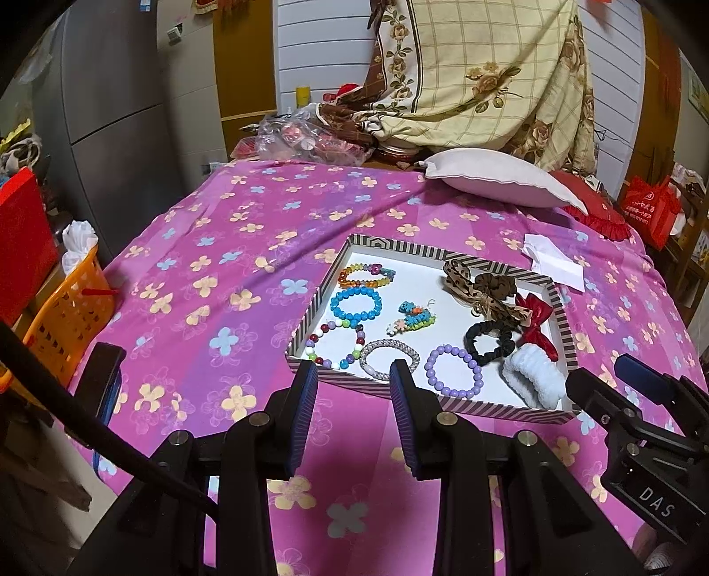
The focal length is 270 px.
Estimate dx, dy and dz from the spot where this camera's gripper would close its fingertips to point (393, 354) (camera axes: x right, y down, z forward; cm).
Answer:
(4.4, 3.0, 17.1)

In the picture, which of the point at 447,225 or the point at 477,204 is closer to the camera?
the point at 447,225

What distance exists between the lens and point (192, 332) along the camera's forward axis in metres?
0.315

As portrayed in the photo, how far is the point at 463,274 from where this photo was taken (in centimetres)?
34.5

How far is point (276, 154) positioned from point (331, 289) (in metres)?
0.647

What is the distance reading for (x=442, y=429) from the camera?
0.072 m

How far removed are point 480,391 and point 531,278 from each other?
21.2 cm

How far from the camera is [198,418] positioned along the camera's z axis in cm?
23.9

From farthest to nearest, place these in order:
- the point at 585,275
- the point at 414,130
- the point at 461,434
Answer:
1. the point at 414,130
2. the point at 585,275
3. the point at 461,434

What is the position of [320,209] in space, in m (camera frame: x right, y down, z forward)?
(-0.071, -0.182, 0.542)

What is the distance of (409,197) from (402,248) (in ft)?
0.776

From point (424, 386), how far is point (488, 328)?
0.379ft

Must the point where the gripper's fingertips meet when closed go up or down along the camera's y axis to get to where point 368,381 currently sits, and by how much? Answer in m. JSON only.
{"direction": "down", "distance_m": 0.043}

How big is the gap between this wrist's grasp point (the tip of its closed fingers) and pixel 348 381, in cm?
13.5

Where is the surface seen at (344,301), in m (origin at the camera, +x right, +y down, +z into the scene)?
(-0.014, 0.004, 0.360)

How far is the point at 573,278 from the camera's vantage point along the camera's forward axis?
378 mm

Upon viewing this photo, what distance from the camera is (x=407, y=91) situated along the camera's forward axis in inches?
31.81

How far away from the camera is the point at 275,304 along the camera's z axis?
0.356 meters

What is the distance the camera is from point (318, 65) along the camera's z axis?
2.802 ft

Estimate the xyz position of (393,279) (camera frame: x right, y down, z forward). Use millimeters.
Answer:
(55, -26, 388)

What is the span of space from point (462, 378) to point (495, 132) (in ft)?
2.724

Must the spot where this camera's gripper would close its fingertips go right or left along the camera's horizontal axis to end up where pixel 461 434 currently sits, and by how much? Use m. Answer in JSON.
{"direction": "right", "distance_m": 0.031}

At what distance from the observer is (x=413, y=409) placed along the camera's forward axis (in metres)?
0.086

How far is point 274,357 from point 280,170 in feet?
2.002

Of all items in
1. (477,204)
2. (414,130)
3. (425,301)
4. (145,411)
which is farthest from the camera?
(414,130)

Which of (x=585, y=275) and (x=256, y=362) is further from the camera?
(x=585, y=275)

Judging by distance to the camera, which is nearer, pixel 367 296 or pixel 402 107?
pixel 367 296
